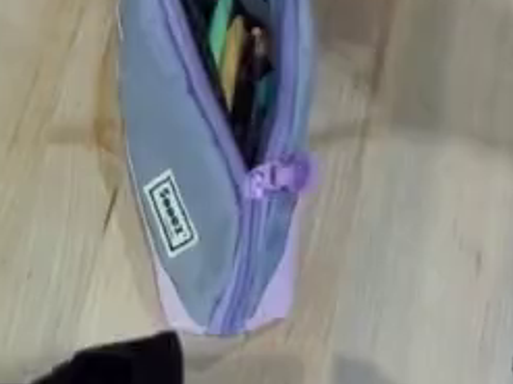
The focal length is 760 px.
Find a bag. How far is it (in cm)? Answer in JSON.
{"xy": [217, 106], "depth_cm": 34.5}
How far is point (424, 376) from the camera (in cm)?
41.8
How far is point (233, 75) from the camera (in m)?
0.416
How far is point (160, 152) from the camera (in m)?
0.367
